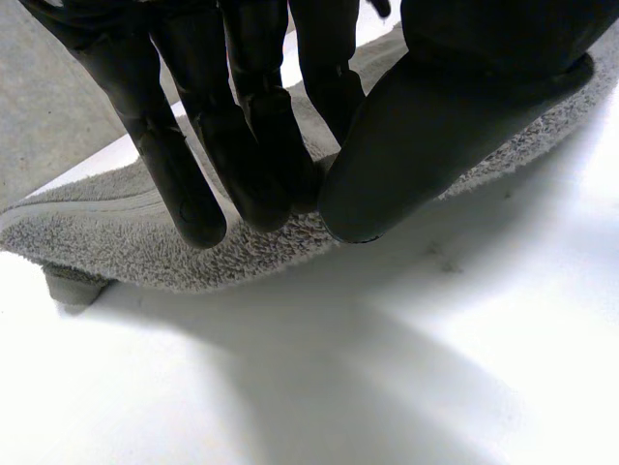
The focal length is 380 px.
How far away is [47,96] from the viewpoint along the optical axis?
0.602 meters

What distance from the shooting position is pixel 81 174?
0.609m

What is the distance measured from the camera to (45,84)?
59.7 centimetres

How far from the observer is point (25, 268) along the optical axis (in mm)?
443

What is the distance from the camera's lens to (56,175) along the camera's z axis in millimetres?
637

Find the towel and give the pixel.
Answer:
[127,207]

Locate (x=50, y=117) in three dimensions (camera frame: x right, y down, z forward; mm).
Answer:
(-423, -192, 612)

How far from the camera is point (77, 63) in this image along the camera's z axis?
0.616 m

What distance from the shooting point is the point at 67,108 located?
0.623 metres

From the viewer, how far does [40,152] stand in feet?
2.019

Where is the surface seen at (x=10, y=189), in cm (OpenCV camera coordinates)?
(-48.2, -7.4, 60.4)

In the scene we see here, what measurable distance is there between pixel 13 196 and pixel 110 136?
18.1 centimetres
